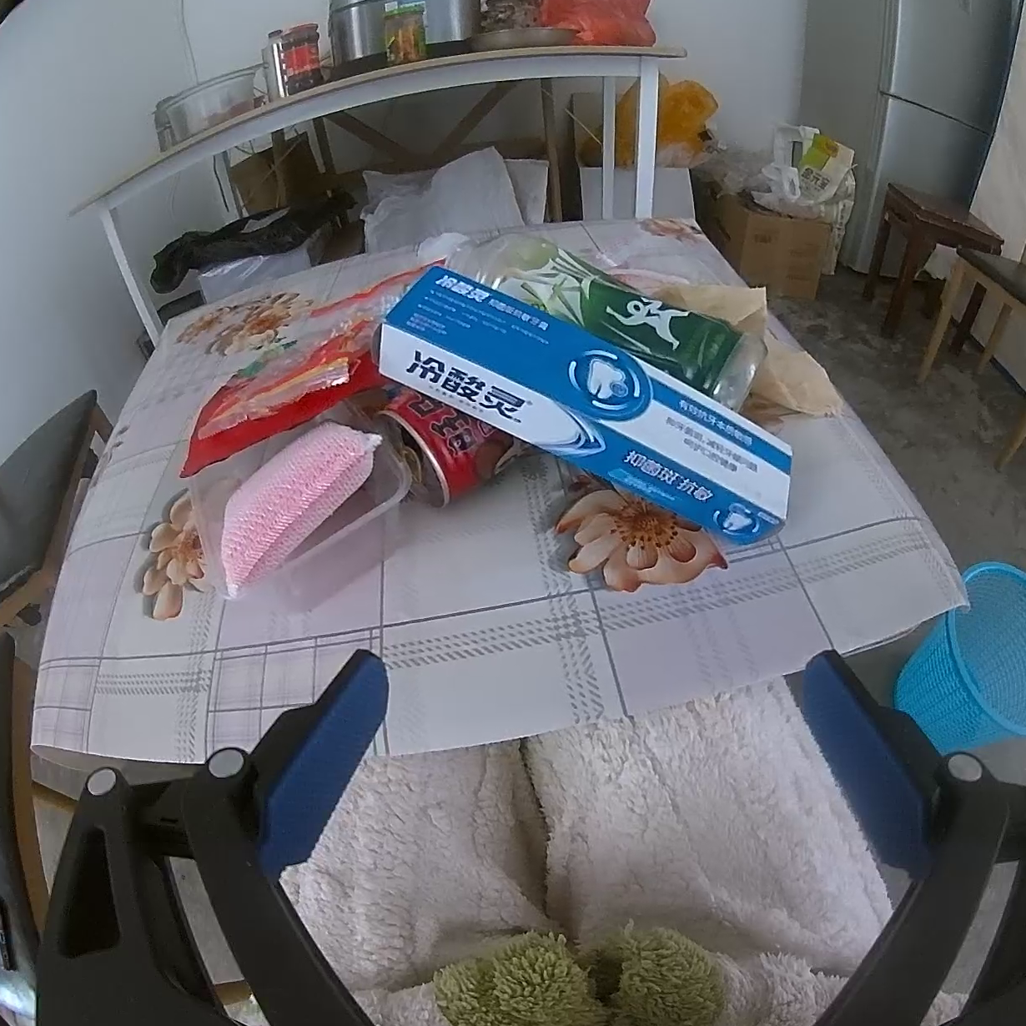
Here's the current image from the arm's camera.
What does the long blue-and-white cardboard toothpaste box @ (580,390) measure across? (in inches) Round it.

2 inches.

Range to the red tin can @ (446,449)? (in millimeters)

223 millimeters.

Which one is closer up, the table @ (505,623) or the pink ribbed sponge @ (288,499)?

The pink ribbed sponge.

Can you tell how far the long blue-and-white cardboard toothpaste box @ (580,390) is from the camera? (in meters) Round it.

0.21 meters.

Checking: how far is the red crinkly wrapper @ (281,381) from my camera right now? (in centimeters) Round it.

21 centimeters.

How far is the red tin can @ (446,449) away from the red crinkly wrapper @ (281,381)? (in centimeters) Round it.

9 centimeters.

